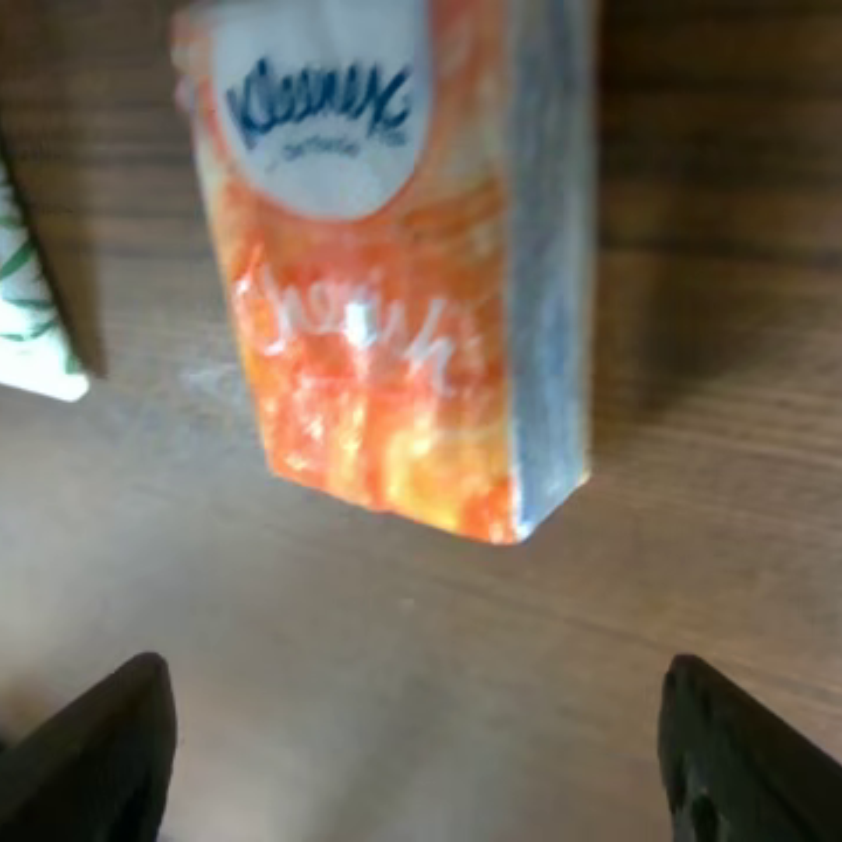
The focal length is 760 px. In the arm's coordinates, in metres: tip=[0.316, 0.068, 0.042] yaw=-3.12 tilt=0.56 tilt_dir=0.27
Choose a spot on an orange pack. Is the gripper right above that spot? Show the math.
Orange pack: at (391, 113)
Where the gripper would land: (564, 483)
Offset right in the image ≈ -0.018 m
Offset up in the image ≈ 0.063 m
Image right, in the arm's axes = (cos(yaw), sin(yaw)) = (cos(-3.12), sin(-3.12)) = (-1.000, -0.022)
Image up, in the arm's axes = (-sin(yaw), cos(yaw)) = (0.022, -1.000)
Move = offset right × image right + offset up × image up = -0.018 × (-1.000, -0.022) + 0.063 × (0.022, -1.000) = (0.019, -0.063) m
Goal = tip + move = (0.316, 0.068) + (0.019, -0.063) = (0.335, 0.005) m
Length of the move = √(0.019² + (-0.063)²) = 0.066 m
Lined up (within 0.02 m)? 0.066 ≥ 0.02, so no
